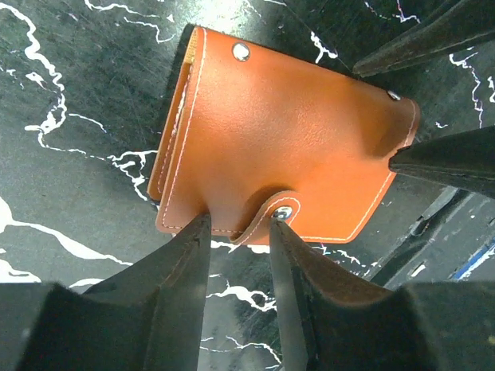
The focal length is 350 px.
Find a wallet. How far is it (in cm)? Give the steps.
Location: (285, 134)
Edge pixels: (255, 244), (309, 63)
Span in the image = √((309 - 255)² + (244 - 63)²) = 189 px
True span ≈ 8.0 cm
Depth = focal length · true span / span in the image = 350 · 8.0 / 189 = 14.8 cm
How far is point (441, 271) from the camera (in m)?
0.268
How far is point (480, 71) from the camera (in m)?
0.171
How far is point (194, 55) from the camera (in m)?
0.114
